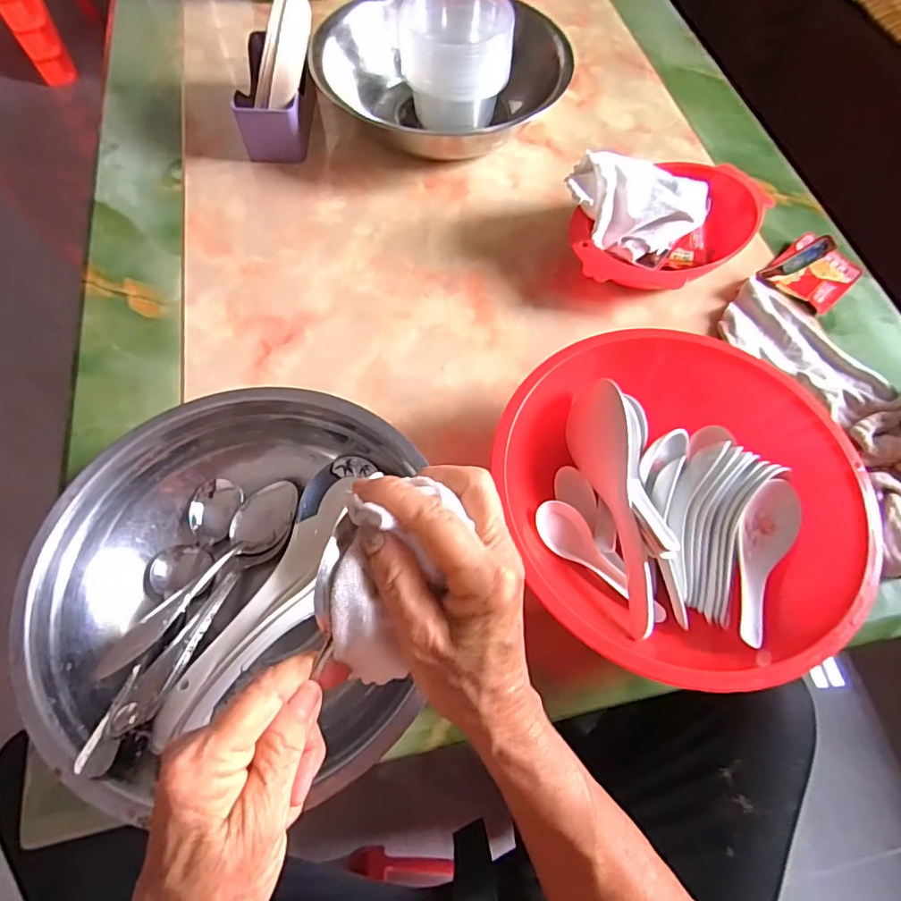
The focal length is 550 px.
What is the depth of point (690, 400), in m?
0.36
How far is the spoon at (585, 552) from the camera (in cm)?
39.3
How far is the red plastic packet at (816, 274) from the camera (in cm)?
53.3
